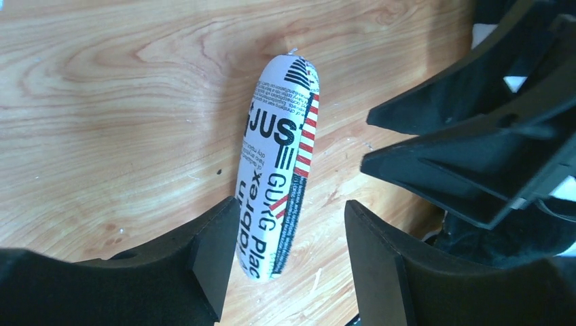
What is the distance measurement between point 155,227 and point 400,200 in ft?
0.96

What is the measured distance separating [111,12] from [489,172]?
22.5 cm

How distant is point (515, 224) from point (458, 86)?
22.8 centimetres

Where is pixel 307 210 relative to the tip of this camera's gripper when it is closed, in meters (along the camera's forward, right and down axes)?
(0.139, 0.015, 0.025)

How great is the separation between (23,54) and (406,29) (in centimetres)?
30.2

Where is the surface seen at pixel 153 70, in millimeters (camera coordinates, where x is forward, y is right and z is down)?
(178, -85, -58)

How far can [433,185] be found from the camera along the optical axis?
6.96 inches

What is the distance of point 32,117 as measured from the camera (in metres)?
0.15

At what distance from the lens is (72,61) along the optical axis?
15.4 centimetres

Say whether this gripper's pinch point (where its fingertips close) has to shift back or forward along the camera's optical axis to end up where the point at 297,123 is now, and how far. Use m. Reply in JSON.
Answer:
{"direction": "forward", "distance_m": 0.027}

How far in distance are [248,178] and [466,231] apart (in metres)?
0.28

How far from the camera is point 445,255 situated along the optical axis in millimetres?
80

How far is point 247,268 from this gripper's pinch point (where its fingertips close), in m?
0.08

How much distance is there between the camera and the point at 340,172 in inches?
11.78

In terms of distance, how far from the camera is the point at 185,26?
181 millimetres

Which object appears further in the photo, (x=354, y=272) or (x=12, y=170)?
(x=12, y=170)

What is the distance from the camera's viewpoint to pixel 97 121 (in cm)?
16.8

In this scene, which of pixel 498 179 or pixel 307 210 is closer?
pixel 498 179

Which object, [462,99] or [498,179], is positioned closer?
[498,179]

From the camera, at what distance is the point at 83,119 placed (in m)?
0.16

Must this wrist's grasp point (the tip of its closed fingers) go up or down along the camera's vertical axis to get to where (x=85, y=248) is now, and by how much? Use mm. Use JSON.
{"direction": "down", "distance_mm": 34}

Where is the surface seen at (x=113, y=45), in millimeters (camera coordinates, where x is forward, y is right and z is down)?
(162, -101, -67)

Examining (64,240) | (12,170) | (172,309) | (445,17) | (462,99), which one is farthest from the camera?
(445,17)

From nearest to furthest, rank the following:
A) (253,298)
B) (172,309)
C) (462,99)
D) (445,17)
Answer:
(172,309), (462,99), (253,298), (445,17)

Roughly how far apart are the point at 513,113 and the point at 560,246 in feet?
0.99

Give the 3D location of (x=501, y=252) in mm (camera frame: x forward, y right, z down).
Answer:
(341, 245, 102)

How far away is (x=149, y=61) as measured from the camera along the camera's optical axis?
175mm
